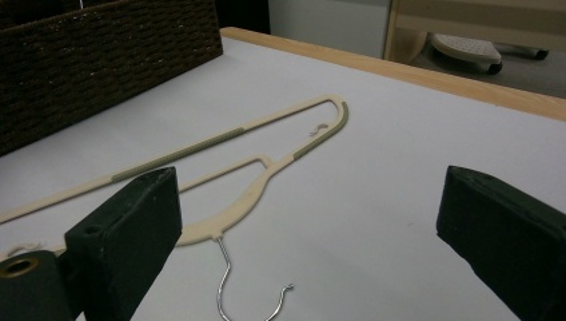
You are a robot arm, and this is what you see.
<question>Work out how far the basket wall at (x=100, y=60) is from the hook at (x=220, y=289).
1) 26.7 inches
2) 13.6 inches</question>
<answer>2</answer>
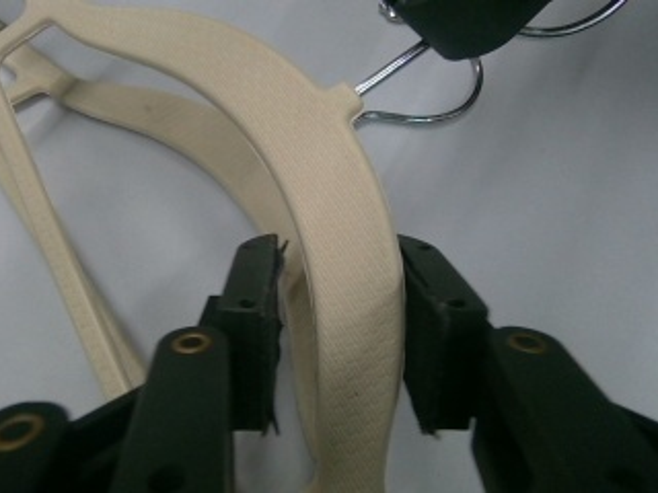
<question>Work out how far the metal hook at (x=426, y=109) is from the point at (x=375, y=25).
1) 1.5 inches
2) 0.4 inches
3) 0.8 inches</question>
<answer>1</answer>
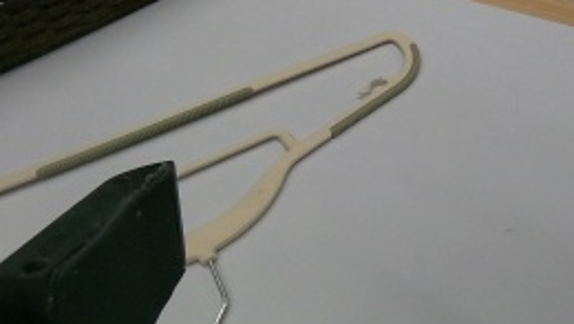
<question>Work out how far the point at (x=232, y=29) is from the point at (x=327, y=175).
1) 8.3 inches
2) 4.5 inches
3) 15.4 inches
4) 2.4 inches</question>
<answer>1</answer>
